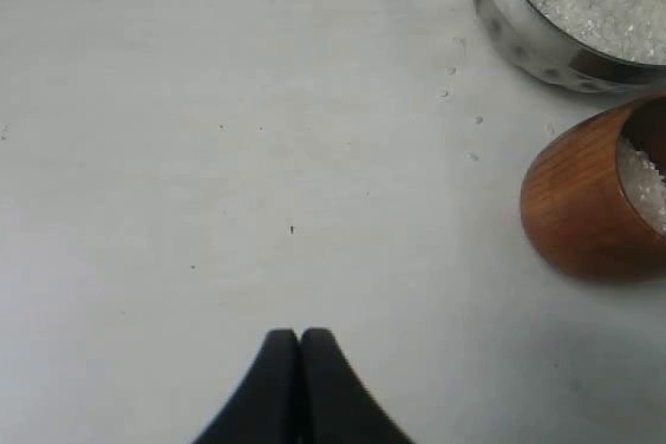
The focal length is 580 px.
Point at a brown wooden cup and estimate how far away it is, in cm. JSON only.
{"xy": [581, 221], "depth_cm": 23.4}
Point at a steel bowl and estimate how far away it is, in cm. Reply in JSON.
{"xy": [523, 33], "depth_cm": 26.0}
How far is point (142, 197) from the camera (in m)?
0.270
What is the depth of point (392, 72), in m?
0.304
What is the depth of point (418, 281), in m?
0.277
